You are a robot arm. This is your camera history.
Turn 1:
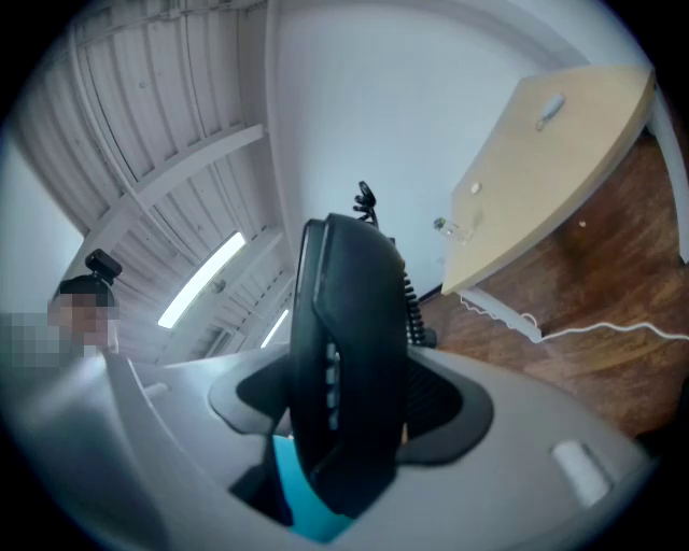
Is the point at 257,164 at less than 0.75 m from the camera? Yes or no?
No.
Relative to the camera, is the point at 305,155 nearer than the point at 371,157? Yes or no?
No.
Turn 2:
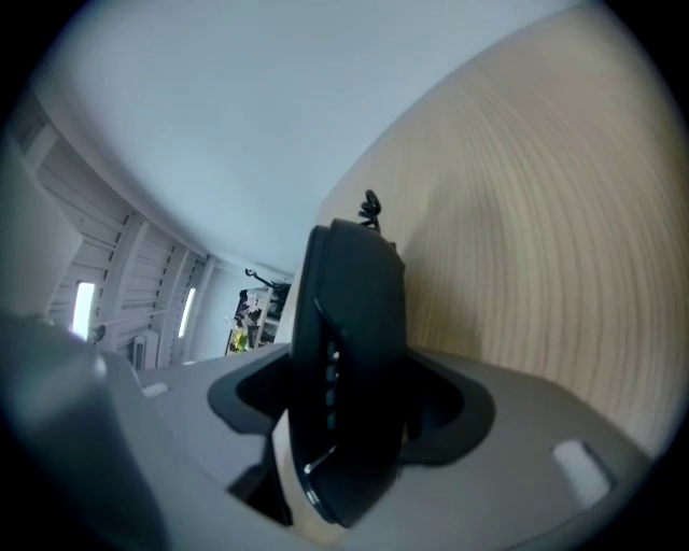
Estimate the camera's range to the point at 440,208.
0.10 m, roughly.
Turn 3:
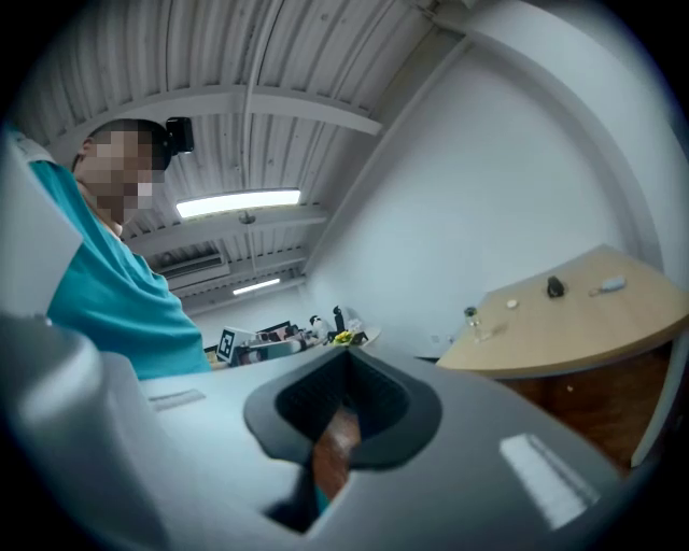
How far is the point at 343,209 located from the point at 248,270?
Roughly 2.37 m in a straight line.
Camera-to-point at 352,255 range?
Roughly 2.38 m.
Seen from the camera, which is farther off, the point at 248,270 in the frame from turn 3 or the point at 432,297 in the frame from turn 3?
The more distant is the point at 248,270 in the frame from turn 3.
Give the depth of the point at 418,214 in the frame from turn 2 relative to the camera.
The camera is 0.12 m from the point at 418,214 in the frame from turn 2.
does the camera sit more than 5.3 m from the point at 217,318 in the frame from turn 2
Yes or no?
No.
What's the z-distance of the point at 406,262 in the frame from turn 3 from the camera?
1.64 m or so.
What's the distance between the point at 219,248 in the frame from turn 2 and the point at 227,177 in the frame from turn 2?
Looks like 2.11 m.
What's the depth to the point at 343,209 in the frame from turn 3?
The point at 343,209 in the frame from turn 3 sits about 2.22 m away.
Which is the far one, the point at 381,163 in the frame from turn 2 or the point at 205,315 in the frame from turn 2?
My answer is the point at 205,315 in the frame from turn 2.
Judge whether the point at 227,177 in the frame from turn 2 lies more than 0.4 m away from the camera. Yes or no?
Yes.
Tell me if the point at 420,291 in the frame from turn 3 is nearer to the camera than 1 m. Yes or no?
No.
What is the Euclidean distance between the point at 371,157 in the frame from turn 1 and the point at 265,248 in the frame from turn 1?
About 1.83 m, straight-line.
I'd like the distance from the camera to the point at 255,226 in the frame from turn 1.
Around 2.11 m.
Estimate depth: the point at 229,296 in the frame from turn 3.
Somewhere near 3.62 m.
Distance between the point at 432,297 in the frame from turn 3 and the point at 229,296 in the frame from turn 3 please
It's about 4.40 m.
